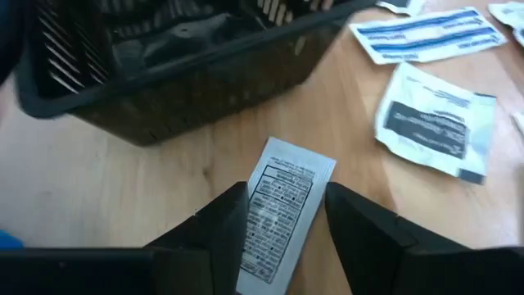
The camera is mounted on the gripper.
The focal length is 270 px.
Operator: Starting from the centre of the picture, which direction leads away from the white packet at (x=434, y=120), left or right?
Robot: left
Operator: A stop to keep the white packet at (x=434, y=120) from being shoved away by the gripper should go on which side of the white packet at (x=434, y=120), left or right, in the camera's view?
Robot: right
